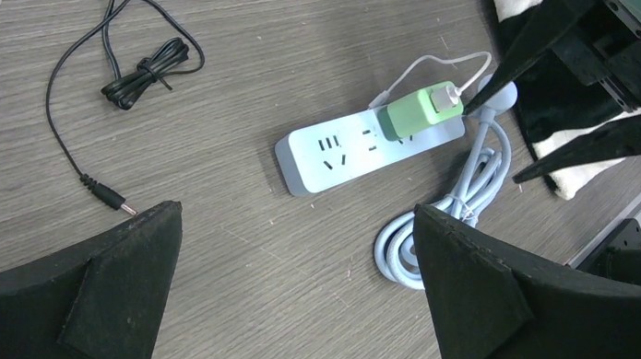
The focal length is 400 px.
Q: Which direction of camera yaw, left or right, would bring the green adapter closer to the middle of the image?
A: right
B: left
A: A: right
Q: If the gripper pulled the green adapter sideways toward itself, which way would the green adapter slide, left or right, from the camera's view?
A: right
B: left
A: B: left
